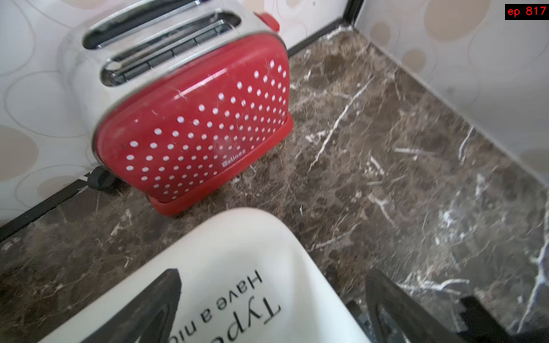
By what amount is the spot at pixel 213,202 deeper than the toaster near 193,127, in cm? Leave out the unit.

12.3

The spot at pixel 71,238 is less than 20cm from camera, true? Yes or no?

No

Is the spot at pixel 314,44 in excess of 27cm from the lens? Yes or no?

Yes

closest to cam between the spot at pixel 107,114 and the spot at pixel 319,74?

spot at pixel 107,114

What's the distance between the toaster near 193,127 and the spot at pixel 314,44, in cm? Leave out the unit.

40.4

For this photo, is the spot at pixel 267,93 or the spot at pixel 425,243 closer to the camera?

spot at pixel 267,93

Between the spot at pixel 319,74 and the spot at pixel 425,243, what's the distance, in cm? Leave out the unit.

37.7

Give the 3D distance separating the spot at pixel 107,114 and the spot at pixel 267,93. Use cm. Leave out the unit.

16.9

